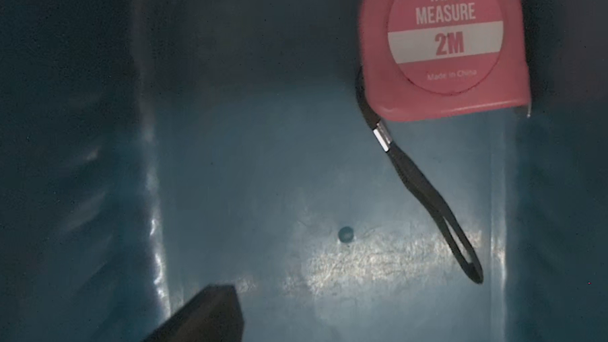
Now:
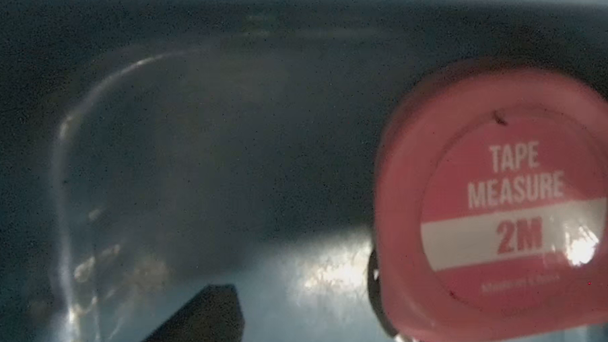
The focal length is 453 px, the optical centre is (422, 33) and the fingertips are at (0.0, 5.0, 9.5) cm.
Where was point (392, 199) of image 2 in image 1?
[368, 18]
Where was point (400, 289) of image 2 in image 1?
[376, 81]
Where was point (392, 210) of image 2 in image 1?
[368, 25]
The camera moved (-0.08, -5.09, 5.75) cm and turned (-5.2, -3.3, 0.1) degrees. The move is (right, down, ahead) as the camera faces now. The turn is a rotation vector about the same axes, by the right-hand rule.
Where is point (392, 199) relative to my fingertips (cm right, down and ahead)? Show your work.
Match in image 1: (368, 18)
Lens distortion: small
With the camera's turn undone = (368, 18) rotated by (5.2, 3.3, -0.1) degrees = (394, -23)
Shift in y = -23 - 199 = -222 px
Pixels from centre = -23 - 33 = -56 px
Depth = (focal length * move down - pixels from centre * move ahead) / shift = (453 * (-5.09) - (-56) * 5.75) / (-222) = (-2305.77 - (-322)) / (-222) = -1983.77 / (-222) = 8.9 cm
Right of the camera ~ -0.6 cm
Down from the camera ~ 3.1 cm
From the fingertips = (right, down, depth) - fingertips = (-0.6, 3.1, 8.9) - (0.0, 5.0, 9.5) = (-0.6, -1.9, -0.6) cm
Between the fingers? no
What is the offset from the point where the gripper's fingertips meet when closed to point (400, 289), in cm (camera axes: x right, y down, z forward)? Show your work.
Match in image 1: (376, 81)
Lens distortion: small
With the camera's turn undone = (376, 81) rotated by (5.2, 3.3, -0.1) degrees = (402, 40)
Shift in y = 40 - 289 = -249 px
Pixels from centre = 40 - 33 = 7 px
Depth = (focal length * move down - pixels from centre * move ahead) / shift = (453 * (-5.09) - 7 * 5.75) / (-249) = (-2305.77 - 40.25) / (-249) = -2346.02 / (-249) = 9.4 cm
Right of the camera ~ -0.5 cm
Down from the camera ~ 5.0 cm
From the fingertips = (right, down, depth) - fingertips = (-0.5, 5.0, 9.4) - (0.0, 5.0, 9.5) = (-0.5, 0.0, -0.1) cm
Between the fingers? yes
